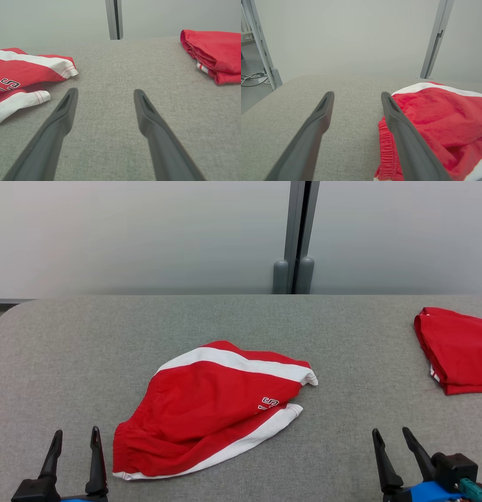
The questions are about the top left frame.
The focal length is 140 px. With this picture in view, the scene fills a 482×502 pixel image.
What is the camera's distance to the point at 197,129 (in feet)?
0.54

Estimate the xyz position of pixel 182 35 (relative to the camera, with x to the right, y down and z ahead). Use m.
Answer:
(0.131, -0.119, 0.313)

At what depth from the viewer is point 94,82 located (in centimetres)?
23.5

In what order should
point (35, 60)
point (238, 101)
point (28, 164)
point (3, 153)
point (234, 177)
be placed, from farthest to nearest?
point (35, 60) → point (238, 101) → point (3, 153) → point (234, 177) → point (28, 164)

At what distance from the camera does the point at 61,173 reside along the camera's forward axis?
14.1 cm

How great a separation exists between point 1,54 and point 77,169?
0.807 ft

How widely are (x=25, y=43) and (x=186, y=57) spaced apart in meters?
0.82

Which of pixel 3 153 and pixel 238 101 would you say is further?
pixel 238 101

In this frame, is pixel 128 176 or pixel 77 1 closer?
pixel 128 176

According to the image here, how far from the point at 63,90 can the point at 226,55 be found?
0.846ft

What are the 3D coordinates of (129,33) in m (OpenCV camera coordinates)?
(0.042, -0.268, 0.664)

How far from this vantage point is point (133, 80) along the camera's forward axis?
0.23m

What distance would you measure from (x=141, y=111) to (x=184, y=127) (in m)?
0.10

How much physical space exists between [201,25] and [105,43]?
1.551 feet

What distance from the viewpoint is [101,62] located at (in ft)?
0.93

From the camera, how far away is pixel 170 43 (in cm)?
33.6

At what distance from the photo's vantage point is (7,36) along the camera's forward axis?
0.71 meters

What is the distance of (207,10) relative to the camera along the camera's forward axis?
57.3 cm

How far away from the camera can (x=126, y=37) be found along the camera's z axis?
0.68 meters

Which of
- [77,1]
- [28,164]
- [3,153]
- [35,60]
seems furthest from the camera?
[77,1]

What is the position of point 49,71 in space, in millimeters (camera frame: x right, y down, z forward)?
(-109, -29, 209)

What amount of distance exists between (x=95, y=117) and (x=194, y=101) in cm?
13.0
